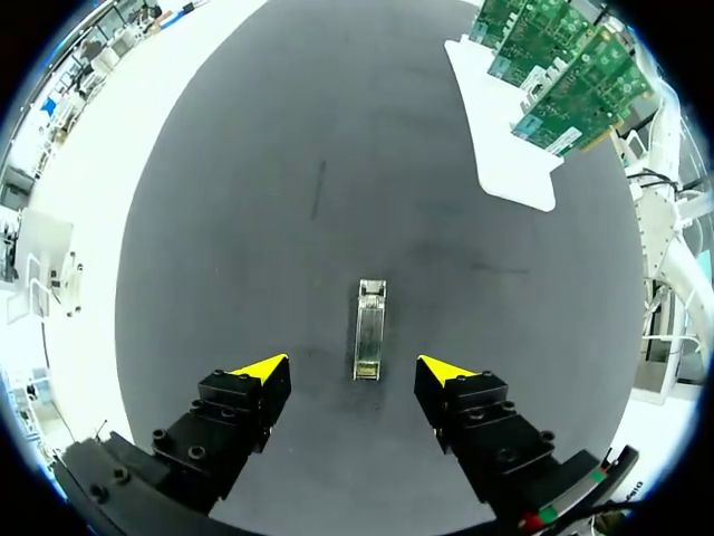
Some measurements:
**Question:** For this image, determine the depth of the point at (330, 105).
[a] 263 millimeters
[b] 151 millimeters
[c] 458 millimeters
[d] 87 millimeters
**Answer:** b

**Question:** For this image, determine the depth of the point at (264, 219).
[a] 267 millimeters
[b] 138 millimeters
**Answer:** b

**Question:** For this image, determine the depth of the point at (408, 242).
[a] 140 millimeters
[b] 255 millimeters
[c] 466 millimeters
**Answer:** a

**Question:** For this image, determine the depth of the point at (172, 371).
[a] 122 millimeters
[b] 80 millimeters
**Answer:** a

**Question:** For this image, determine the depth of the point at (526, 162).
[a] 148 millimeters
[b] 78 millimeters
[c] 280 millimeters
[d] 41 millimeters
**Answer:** a

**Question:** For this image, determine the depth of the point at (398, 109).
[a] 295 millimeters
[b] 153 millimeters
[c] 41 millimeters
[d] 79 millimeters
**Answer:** b

